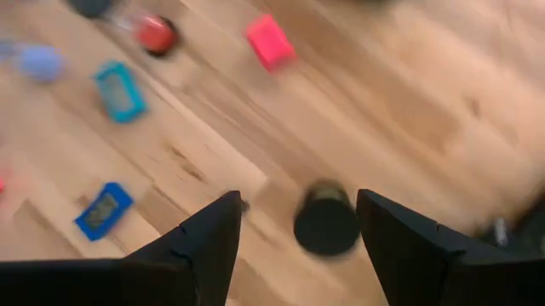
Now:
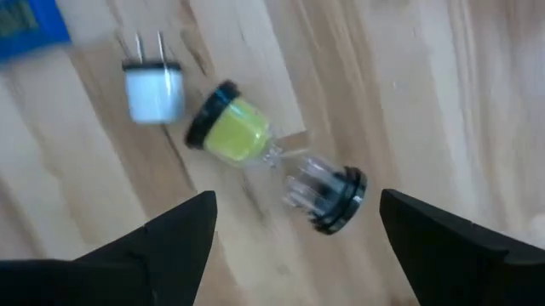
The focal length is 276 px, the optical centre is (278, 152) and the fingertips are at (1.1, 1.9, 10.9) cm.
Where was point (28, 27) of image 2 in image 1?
[114, 207]
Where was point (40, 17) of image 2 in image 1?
[117, 198]
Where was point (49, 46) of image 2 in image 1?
[126, 210]
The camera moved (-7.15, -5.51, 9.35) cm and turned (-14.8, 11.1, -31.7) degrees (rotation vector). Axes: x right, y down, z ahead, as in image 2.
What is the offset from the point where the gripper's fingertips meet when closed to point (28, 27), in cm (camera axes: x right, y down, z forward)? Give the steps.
In image 1: (114, 207)
Lens distortion: small
With the camera's turn undone = (114, 207) rotated by (14.8, -11.1, 31.7) degrees = (43, 13)
Disparity in x = 43 - 28 = 15 px
Pixels from centre = 43 - 278 = -235 px
Depth = (focal length * move right - pixels from centre * move ahead) / disparity = (276 * (-7.15) - (-235) * 9.35) / 15 = (-1973.4 - (-2197.25)) / 15 = 223.85 / 15 = 14.9 cm
Right of the camera ~ -13.7 cm
Down from the camera ~ -6.8 cm
From the fingertips = (right, down, depth) - fingertips = (-13.7, -6.8, 14.9) - (1.1, 1.9, 10.9) = (-14.8, -8.7, 4.0) cm
Would the fingertips close on that exact spot? no
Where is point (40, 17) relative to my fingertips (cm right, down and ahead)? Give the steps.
In image 1: (117, 198)
Lens distortion: small, but the parallax is too slight for a reliable depth
Depth ~ 15.9 cm
Right of the camera ~ -13.9 cm
Down from the camera ~ -7.9 cm
From the fingertips = (right, down, depth) - fingertips = (-13.9, -7.9, 15.9) - (1.1, 1.9, 10.9) = (-15.0, -9.8, 5.0) cm
Would the fingertips close on that exact spot? no
